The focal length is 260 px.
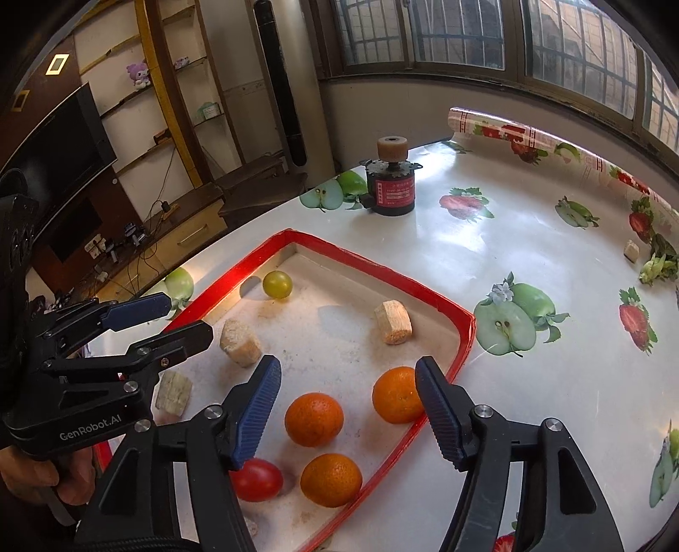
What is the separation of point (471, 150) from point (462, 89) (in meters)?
0.93

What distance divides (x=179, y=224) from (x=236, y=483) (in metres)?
1.68

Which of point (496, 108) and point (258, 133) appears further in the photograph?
point (258, 133)

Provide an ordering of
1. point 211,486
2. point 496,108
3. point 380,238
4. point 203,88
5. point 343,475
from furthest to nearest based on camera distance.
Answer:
point 203,88, point 496,108, point 380,238, point 343,475, point 211,486

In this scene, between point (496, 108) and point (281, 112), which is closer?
point (496, 108)

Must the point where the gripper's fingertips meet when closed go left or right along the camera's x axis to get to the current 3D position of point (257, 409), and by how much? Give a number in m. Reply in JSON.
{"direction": "left", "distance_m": 0.034}

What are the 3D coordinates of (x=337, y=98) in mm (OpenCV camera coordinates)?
(-63, -1410, 1519)

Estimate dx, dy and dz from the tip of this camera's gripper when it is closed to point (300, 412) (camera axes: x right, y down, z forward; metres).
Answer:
(-0.027, 0.031, 0.006)

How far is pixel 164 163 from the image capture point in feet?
4.51

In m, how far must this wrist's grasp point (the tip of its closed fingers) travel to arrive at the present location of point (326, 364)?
0.06

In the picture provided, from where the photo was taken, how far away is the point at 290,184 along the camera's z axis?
106.4cm

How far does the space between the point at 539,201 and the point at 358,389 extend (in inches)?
14.26

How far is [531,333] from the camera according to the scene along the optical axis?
0.575 feet

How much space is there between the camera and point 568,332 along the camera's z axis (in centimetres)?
16.5

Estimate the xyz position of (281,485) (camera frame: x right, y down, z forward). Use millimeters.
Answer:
(-39, 118, 124)

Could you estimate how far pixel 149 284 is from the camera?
4.501 feet

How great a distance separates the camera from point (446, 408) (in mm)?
79

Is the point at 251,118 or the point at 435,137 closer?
the point at 435,137

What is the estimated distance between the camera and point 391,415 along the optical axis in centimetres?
13.7

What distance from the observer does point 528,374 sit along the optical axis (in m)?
0.15

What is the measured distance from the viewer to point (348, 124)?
164.1 cm

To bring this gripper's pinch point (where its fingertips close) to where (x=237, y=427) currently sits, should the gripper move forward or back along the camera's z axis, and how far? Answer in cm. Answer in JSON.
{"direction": "back", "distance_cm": 6.0}

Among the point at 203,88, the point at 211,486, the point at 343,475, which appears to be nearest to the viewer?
the point at 211,486

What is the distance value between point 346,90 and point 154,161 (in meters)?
1.45

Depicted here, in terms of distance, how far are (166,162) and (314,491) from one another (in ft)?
6.85

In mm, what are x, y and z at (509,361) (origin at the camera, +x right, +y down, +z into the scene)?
(123, 53, 165)

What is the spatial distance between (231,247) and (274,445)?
8.69 inches
